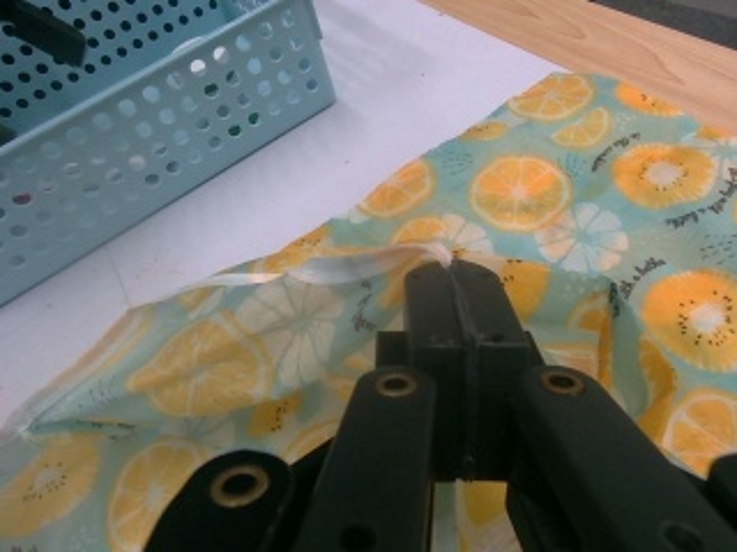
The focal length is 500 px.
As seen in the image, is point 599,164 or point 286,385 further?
point 599,164

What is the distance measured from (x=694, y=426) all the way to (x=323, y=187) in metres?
0.226

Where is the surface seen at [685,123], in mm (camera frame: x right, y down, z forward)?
(167, -81, 251)

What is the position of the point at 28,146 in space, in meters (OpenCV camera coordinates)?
(-0.172, -0.066, 0.265)

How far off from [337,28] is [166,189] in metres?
0.199

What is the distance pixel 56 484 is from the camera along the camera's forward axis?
23.4 centimetres

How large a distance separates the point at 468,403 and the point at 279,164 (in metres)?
0.276

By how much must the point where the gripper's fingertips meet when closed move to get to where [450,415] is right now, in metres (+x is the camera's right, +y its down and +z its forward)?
(-0.003, 0.016, -0.030)

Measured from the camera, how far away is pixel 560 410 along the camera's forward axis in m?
0.066

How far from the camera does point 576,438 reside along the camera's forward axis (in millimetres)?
60

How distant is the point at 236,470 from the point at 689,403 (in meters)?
0.184

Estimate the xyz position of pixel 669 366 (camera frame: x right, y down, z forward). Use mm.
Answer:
(119, 36, 190)

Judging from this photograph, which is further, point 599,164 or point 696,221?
point 599,164

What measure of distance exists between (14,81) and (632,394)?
48.5cm

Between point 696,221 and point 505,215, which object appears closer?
point 696,221

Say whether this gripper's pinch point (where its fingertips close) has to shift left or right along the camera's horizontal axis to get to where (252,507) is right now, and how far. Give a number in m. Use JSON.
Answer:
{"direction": "left", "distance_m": 0.030}

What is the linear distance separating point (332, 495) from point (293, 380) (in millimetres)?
174

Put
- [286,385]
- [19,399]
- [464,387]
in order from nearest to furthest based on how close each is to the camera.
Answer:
[464,387] < [286,385] < [19,399]

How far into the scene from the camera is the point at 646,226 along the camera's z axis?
0.739ft

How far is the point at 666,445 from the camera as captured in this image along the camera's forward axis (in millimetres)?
177

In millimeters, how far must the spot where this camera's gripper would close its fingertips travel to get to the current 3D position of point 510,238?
147

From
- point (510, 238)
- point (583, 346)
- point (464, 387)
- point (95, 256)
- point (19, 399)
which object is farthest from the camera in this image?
point (95, 256)

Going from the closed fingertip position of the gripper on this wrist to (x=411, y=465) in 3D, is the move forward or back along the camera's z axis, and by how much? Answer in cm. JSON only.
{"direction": "back", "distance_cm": 5.3}

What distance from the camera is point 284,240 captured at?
0.291 m

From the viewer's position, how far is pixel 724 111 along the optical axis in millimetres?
282

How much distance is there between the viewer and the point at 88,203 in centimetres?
30.2

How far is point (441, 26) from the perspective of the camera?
1.231 feet
